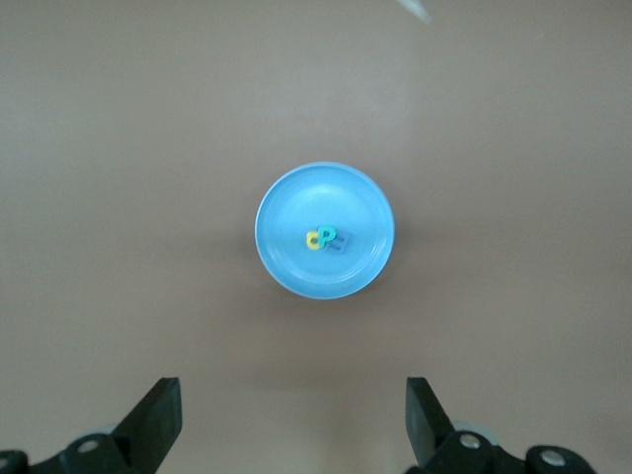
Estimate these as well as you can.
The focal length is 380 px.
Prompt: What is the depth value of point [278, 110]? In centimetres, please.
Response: I'd say 53 centimetres.

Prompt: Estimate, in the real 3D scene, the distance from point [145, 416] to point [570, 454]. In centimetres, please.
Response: Somewhere around 12 centimetres.

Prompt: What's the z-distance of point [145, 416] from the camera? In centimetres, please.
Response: Point [145, 416] sits about 12 centimetres away.

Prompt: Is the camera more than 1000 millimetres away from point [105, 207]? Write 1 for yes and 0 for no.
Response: 0

